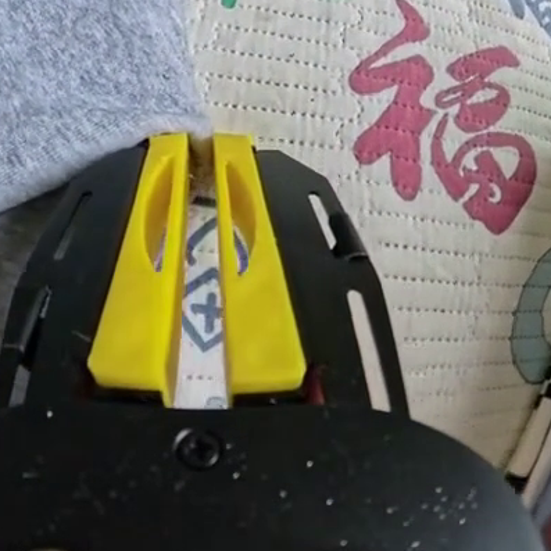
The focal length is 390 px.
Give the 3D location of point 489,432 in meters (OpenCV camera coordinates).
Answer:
(0.131, 0.104, 0.225)

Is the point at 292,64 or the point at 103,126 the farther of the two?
the point at 292,64

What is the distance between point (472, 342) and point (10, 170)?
9.87 inches

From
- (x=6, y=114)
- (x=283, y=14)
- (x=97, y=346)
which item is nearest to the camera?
(x=97, y=346)

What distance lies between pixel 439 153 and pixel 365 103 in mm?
51

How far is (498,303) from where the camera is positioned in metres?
0.219

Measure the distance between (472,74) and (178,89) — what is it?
183 mm

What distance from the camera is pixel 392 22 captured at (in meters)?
0.200

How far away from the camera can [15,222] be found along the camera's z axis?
15.3cm

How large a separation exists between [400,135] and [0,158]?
201 millimetres

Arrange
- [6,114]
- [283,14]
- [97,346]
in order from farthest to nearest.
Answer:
[283,14] → [6,114] → [97,346]

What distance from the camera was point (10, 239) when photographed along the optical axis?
15.3 cm

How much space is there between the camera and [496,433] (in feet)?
0.744

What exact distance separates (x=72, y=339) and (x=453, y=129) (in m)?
0.220

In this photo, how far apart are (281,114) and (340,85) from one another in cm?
3.9

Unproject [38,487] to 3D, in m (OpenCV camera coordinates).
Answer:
(-0.030, 0.032, 0.046)

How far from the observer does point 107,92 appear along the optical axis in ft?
0.482

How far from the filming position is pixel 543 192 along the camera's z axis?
22.3 cm

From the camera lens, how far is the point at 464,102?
0.686ft

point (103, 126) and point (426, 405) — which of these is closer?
point (103, 126)

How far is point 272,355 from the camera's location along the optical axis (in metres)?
0.071

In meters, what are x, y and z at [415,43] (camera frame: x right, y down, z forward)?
(0.091, -0.132, 0.203)
